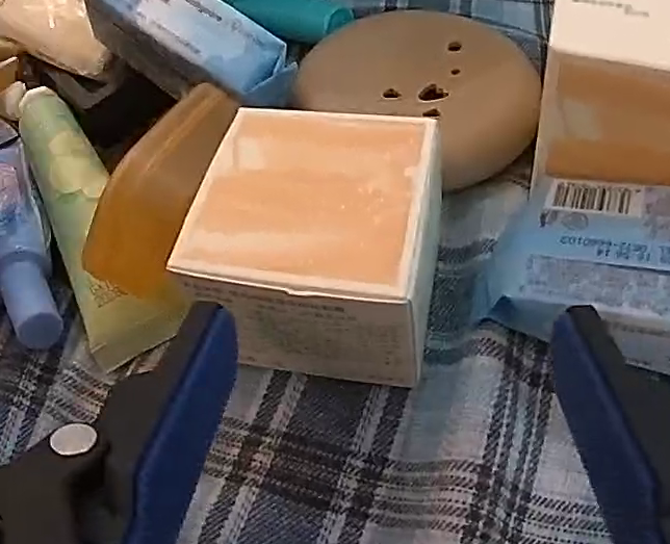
<question>Quick one: depth of the amber soap bar seen at (151, 205), in mm? No need to be exact. Number only.</question>
<answer>147</answer>
<question>Give me the range from the camera to the green tube seen at (68, 174). Report lengths in mm. No need to be exact. Number only.</question>
<answer>192</answer>
<question>camera to the pale blue bottle seen at (16, 247) distance pls
Report lengths in mm. No need to be exact. Number only.</question>
<answer>174</answer>
<question>From where this photo was taken, how far away is the barcode seen at (592, 198), in mm? No need to be exact. Number only.</question>
<answer>145</answer>
<question>At what distance from the camera does the point at (663, 227) appear, in mm? No need to be exact. Number only.</question>
<answer>134</answer>
<question>Is the point at (417, 248) further back in the scene than the point at (149, 385)? Reply YES or NO.</question>
<answer>YES</answer>
